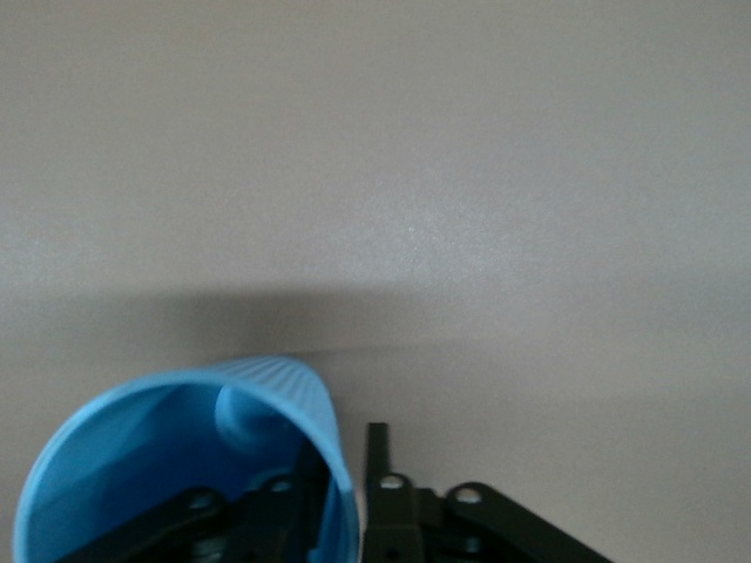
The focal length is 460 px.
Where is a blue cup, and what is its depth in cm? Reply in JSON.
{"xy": [225, 427], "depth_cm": 20.4}
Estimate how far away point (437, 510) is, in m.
0.112
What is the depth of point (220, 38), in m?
0.208
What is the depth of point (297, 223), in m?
0.210
